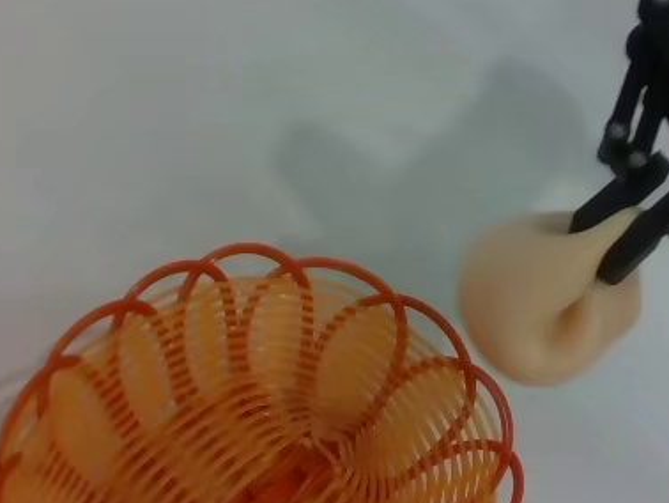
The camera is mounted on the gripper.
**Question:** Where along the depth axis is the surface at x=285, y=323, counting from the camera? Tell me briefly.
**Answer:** The distance between the lens and the surface at x=285, y=323 is 15.4 inches.

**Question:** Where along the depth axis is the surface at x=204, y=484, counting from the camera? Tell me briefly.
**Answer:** The distance between the lens and the surface at x=204, y=484 is 13.4 inches.

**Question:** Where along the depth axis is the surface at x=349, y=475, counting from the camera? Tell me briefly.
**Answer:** The distance between the lens and the surface at x=349, y=475 is 14.5 inches.

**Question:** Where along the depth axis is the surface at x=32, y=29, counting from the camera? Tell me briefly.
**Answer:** The distance between the lens and the surface at x=32, y=29 is 17.4 inches.

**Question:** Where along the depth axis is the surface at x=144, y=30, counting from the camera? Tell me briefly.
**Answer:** The distance between the lens and the surface at x=144, y=30 is 18.9 inches.

